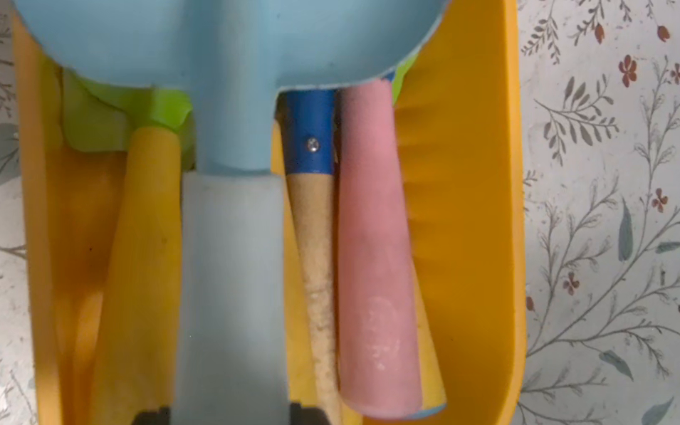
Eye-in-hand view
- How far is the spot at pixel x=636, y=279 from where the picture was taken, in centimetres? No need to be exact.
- 34 centimetres
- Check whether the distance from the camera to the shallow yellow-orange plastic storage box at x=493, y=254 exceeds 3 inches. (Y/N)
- Y
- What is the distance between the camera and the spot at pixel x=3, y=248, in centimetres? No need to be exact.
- 15 centimetres
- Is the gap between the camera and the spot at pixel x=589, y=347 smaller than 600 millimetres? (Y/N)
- Y
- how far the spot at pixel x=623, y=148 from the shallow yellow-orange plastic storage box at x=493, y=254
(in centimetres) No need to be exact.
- 18 centimetres
